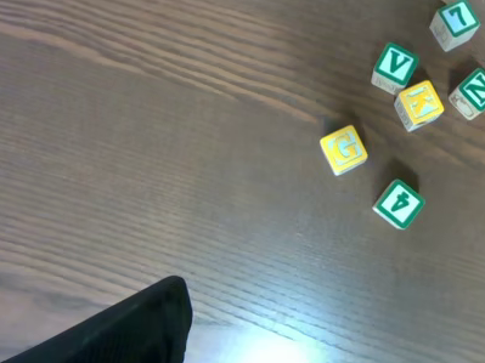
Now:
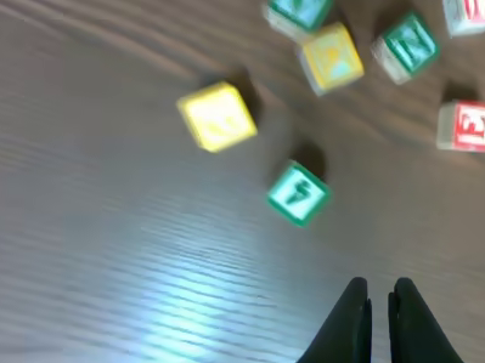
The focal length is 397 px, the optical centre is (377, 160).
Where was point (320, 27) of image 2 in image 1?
[409, 80]
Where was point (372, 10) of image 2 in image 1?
[446, 67]
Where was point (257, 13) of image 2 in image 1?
[363, 78]
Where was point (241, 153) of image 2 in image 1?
[356, 176]
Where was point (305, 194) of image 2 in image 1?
[405, 203]
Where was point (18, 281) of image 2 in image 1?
[205, 271]
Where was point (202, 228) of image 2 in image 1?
[327, 235]
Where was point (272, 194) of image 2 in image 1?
[381, 203]
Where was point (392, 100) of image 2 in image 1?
[466, 133]
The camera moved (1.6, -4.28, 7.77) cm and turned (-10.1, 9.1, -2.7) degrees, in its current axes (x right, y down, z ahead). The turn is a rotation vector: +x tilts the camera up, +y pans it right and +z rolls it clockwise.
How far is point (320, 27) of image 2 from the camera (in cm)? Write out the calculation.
Same point in image 1: (409, 80)
Lens distortion: small
With the camera's turn undone = (409, 80) rotated by (10.1, -9.1, 2.7) degrees = (351, 4)
Shift in x = 351 - 320 = 31 px
Pixels from centre = 351 - 377 = -26 px
Depth = (focal length * move right - pixels from centre * move ahead) / shift = (397 * 1.6 - (-26) * 7.77) / 31 = (635.2 - (-202.02)) / 31 = 837.22 / 31 = 27.0 cm
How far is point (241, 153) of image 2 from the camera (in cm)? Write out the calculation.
Same point in image 1: (356, 176)
Lens distortion: small
With the camera's turn undone = (356, 176) rotated by (10.1, -9.1, 2.7) degrees = (292, 103)
Shift in x = 292 - 241 = 51 px
Pixels from centre = 292 - 377 = -85 px
Depth = (focal length * move right - pixels from centre * move ahead) / shift = (397 * 1.6 - (-85) * 7.77) / 51 = (635.2 - (-660.45)) / 51 = 1295.65 / 51 = 25.4 cm
